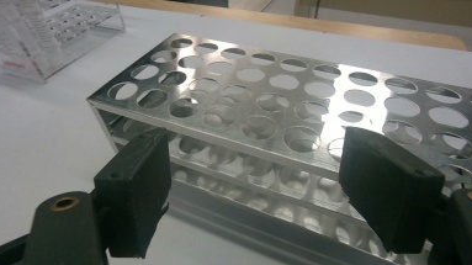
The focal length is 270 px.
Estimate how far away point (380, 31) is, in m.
0.43
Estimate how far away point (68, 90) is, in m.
0.30
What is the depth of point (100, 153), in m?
0.23
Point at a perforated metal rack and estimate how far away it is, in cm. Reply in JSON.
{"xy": [256, 107], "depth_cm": 15.5}
